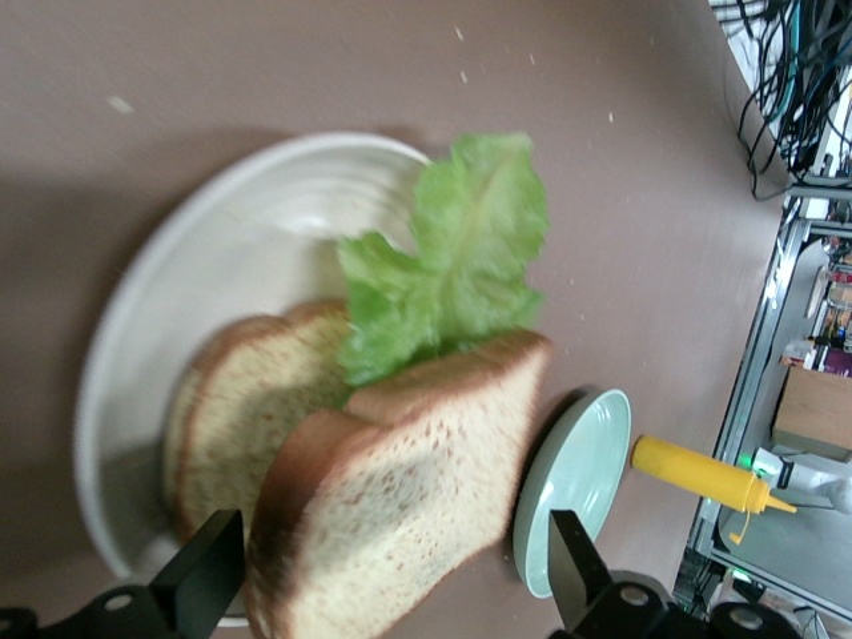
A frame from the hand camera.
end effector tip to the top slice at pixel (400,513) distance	0.009 meters.
